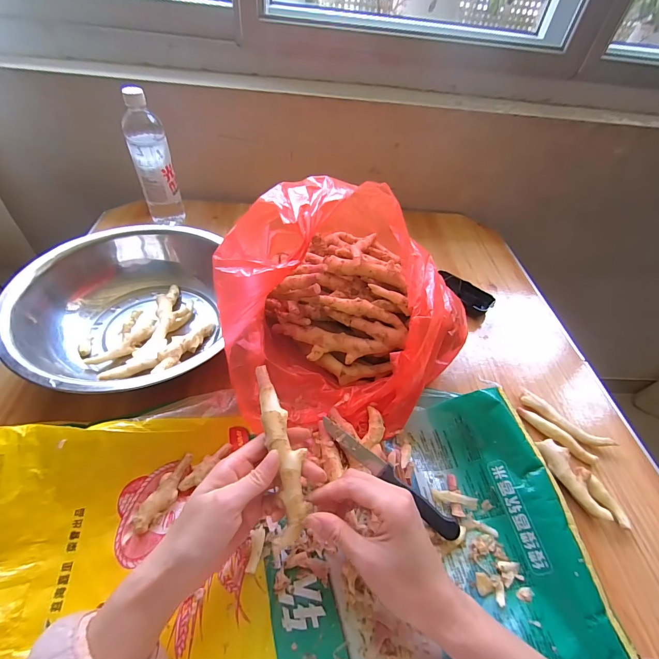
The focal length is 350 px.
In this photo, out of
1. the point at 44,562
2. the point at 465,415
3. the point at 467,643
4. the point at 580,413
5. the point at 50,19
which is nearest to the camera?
the point at 467,643

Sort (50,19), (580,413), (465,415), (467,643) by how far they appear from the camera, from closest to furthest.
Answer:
(467,643) → (465,415) → (580,413) → (50,19)

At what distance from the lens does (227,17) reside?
67.9cm

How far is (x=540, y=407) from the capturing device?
0.47 metres

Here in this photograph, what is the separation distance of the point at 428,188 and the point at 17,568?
870 mm

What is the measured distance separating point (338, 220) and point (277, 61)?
379 mm

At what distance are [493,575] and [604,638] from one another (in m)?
0.09

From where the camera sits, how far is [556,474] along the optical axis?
405 mm

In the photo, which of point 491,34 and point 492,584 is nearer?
point 492,584

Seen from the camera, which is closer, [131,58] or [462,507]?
[462,507]

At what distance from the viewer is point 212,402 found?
404 millimetres

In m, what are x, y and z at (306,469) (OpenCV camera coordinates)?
(-0.021, 0.127, 0.312)

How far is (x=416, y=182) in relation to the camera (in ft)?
2.54

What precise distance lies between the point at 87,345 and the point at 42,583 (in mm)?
283

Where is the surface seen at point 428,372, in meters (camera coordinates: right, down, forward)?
(0.122, 0.053, 0.428)

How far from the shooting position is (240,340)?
1.324 feet

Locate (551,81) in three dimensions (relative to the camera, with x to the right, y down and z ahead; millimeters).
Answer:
(440, -491, 686)

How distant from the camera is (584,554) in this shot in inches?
13.29

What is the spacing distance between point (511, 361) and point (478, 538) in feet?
0.90

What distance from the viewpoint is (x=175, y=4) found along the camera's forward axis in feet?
2.15

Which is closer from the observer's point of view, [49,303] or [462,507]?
[462,507]

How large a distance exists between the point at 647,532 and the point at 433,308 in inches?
13.36

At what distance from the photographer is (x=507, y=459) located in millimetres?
388
